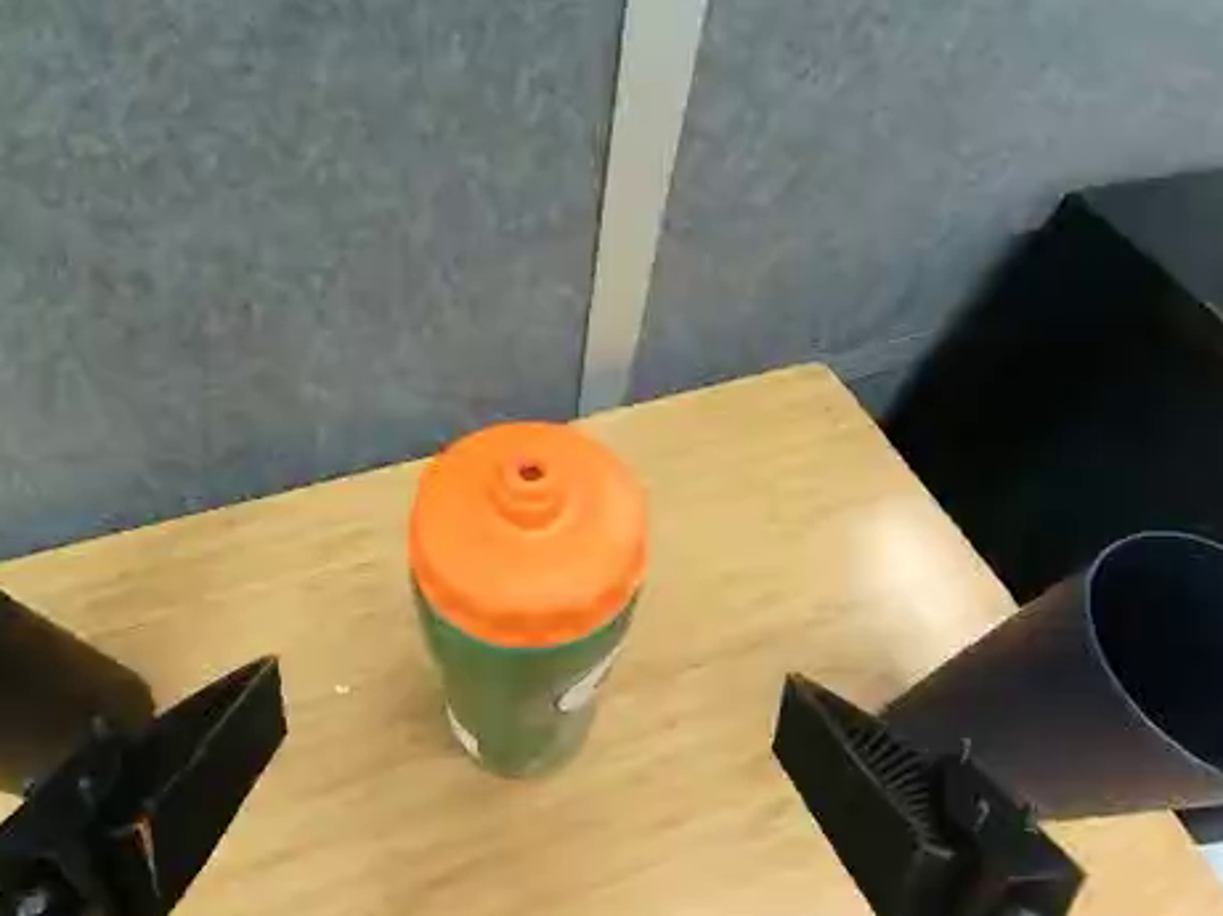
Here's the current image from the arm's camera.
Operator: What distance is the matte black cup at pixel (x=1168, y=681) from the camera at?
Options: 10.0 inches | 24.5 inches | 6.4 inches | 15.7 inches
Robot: 10.0 inches
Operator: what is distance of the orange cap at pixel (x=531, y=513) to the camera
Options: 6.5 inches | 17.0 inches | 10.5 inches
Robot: 6.5 inches
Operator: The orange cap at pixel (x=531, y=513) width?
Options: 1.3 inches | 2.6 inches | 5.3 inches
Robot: 2.6 inches
